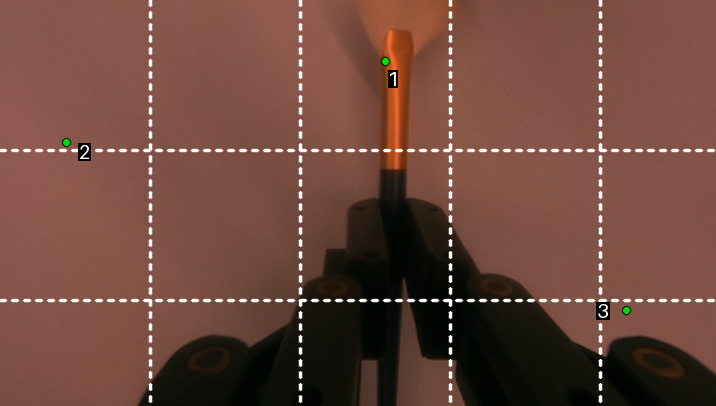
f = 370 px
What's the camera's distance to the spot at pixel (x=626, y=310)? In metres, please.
0.129 meters.
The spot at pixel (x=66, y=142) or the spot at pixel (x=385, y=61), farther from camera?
The spot at pixel (x=66, y=142).
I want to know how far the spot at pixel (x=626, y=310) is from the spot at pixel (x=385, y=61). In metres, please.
0.121 meters.
